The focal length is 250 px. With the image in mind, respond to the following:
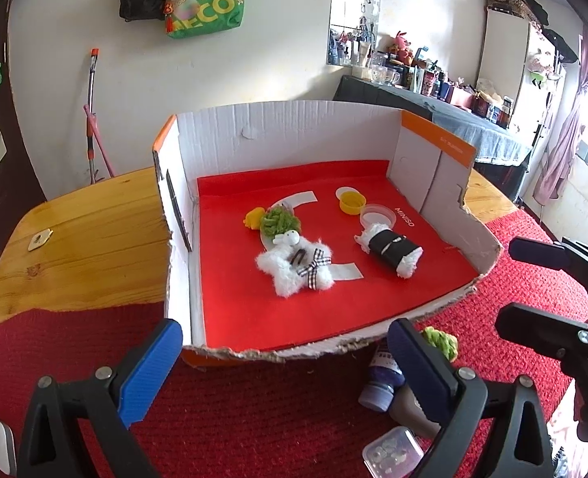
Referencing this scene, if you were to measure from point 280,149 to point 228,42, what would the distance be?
1047mm

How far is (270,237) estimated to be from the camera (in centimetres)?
22.9

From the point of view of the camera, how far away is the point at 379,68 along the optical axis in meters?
1.010

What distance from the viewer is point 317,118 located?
265mm

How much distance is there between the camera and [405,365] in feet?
0.273

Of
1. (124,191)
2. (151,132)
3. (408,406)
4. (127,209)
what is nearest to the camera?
(408,406)

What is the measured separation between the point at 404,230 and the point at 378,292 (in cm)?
10.0

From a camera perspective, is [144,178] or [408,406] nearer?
[408,406]

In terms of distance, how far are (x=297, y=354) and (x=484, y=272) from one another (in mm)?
197

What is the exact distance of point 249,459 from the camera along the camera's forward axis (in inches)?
4.13

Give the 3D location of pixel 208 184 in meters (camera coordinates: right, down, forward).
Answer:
(-0.098, -0.064, 0.273)

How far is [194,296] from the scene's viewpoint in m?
0.188

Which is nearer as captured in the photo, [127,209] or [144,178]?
[127,209]

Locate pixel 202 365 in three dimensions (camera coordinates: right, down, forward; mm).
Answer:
(-61, 84, 144)

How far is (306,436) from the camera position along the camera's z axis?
119 millimetres

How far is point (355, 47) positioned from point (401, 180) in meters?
1.216

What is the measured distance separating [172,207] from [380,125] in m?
0.261

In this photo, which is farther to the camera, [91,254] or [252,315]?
[91,254]

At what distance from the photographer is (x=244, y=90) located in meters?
1.072

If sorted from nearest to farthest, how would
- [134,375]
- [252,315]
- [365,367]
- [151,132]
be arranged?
[134,375], [365,367], [252,315], [151,132]

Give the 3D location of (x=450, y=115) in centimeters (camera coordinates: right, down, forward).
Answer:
(60.2, -47.5, 73.1)

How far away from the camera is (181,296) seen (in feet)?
0.524

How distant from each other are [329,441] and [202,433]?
80 mm
